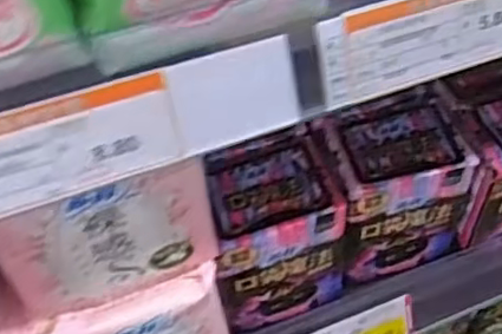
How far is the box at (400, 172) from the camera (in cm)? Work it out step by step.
Opposite edges: (391, 95), (418, 266)
True size ≈ 11.2 cm
Size in pixels = √((418 - 391)² + (266 - 95)²) = 173 px
Focal length ≈ 740 px
Depth = focal length × true size / size in pixels = 740 × 11.2 / 173 = 47.9 cm
